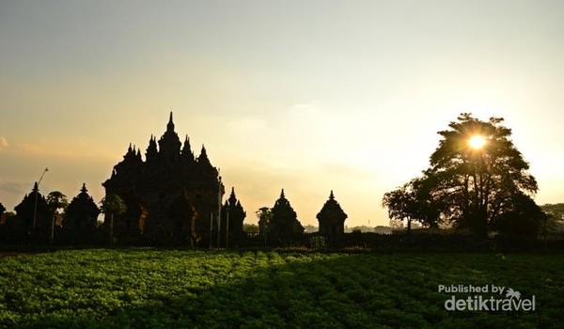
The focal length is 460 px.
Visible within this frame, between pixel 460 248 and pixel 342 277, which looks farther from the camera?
pixel 460 248

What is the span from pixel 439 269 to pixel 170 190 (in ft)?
142

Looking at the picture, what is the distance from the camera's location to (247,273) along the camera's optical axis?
22500 millimetres

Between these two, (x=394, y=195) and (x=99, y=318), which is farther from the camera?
(x=394, y=195)

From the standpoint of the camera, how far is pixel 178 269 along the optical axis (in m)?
23.1

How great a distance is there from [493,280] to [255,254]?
17.5 meters

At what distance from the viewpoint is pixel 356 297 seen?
17156mm

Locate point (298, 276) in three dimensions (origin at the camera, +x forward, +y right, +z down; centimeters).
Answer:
(2175, 77, 526)

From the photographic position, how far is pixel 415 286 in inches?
756

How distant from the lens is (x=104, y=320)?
1307 centimetres

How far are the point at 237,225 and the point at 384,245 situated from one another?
25.4 meters

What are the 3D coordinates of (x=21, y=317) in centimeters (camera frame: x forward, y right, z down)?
(1297, -728, 426)

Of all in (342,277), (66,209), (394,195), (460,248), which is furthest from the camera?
(394,195)

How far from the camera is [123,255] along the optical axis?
29.6 meters

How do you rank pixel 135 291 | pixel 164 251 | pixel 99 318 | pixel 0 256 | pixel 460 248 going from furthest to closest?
pixel 460 248, pixel 164 251, pixel 0 256, pixel 135 291, pixel 99 318

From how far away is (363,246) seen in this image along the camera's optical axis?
4069cm

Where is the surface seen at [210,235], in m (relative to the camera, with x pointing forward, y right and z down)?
(40.69, -6.30, 6.22)

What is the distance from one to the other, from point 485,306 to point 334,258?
56.3ft

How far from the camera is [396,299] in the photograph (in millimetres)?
16594

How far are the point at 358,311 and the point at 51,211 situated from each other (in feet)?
130

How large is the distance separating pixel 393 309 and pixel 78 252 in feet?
76.8

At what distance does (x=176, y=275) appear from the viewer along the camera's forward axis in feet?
68.7

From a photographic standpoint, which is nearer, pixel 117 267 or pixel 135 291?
pixel 135 291
